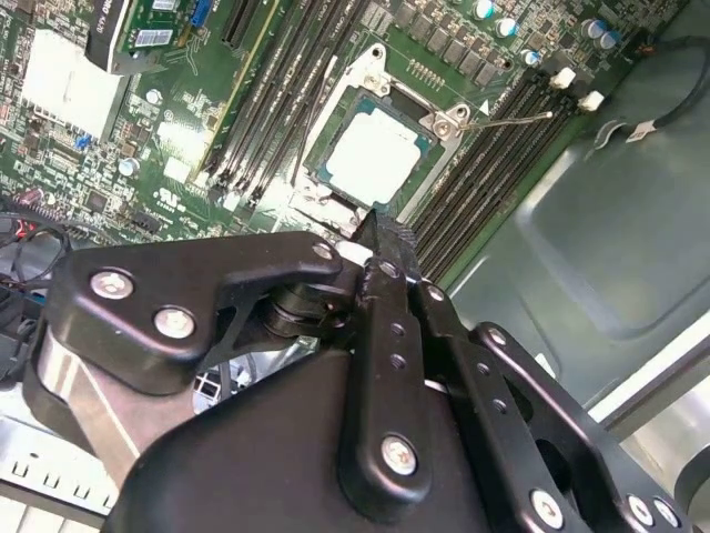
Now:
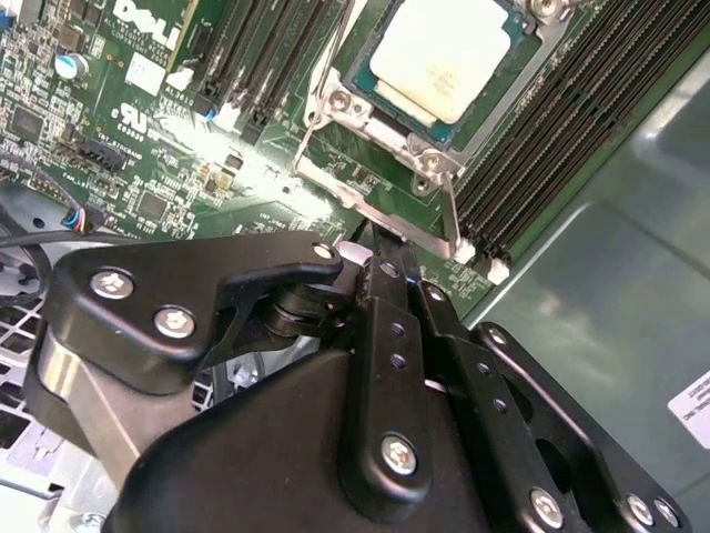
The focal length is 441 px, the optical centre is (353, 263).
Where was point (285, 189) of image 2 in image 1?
hidden
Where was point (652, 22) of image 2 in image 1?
[519, 137]
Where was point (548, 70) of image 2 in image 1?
[452, 166]
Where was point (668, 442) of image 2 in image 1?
hidden
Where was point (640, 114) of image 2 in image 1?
[520, 194]
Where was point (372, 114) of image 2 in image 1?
[330, 197]
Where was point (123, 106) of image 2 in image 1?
[161, 189]
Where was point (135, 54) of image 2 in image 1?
[171, 158]
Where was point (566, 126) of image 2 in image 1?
[468, 202]
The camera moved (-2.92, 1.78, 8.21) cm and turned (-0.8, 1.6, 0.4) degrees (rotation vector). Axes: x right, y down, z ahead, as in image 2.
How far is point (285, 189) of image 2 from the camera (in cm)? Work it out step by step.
Same point in image 1: hidden, so can't triangulate
Depth ≈ 20.1 cm
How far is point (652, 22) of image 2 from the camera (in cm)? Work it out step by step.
Same point in image 1: (519, 137)
Lens distortion: small
Corrected for the turn = (519, 137) rotated by (0.8, -1.6, -0.4) degrees = (505, 131)
Shift in x = 505 - 652 = -147 px
Pixels from centre = 505 - 353 = 152 px
Depth = (focal length · move right - pixels from centre · move ahead) / shift = (441 · (-2.92) - 152 · 8.21) / (-147) = (-1287.72 - 1247.92) / (-147) = -2535.64 / (-147) = 17.2 cm
